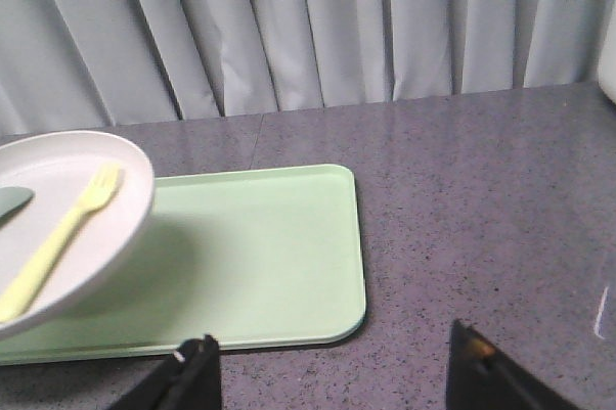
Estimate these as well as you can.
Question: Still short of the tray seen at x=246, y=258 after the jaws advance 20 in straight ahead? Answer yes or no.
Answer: no

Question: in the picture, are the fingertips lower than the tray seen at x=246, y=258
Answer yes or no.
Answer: Yes.

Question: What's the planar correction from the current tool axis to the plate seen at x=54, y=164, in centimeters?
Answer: The alignment correction needed for the plate seen at x=54, y=164 in the gripper's frame is 25.5 cm left and 3.5 cm down.

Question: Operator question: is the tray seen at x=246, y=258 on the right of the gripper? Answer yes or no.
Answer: no

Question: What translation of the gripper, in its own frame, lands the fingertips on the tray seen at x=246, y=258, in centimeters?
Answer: The TCP reaches the tray seen at x=246, y=258 after a tool-frame translation of 7.6 cm left, 11.7 cm down and 33.7 cm forward.

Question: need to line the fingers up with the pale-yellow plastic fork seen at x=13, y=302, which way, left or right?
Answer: Hmm, left.

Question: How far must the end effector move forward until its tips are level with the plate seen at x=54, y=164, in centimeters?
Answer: Approx. 36.8 cm.

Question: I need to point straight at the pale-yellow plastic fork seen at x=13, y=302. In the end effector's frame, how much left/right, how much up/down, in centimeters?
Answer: In the gripper's own frame, pointing the fingers straight at the pale-yellow plastic fork seen at x=13, y=302 calls for a shift of 21.6 cm left and 9.6 cm down.

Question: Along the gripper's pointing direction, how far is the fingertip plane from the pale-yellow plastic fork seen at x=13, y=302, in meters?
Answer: 0.212 m more.

